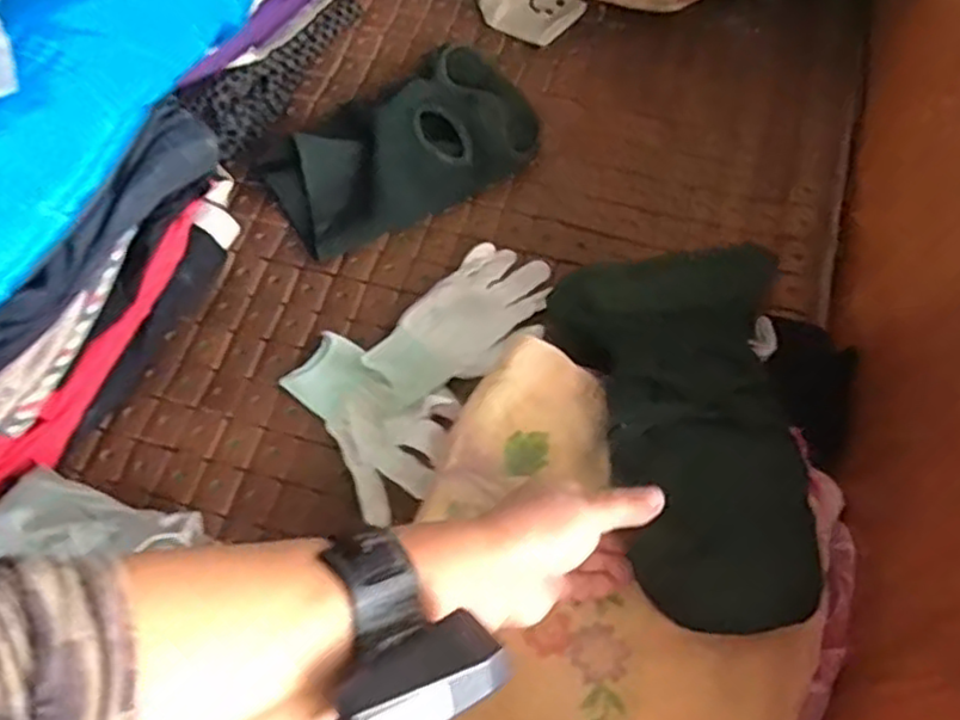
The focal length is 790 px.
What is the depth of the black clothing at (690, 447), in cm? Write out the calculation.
Endpoints: (657, 255), (712, 634)
Actual size: about 27.1 cm
Size in the image = sqrt((712 - 657)^2 + (634 - 255)^2) = 383 px
Distance = focal length * actual size / size in the image = 790 * 27.1 / 383 = 55.9 cm
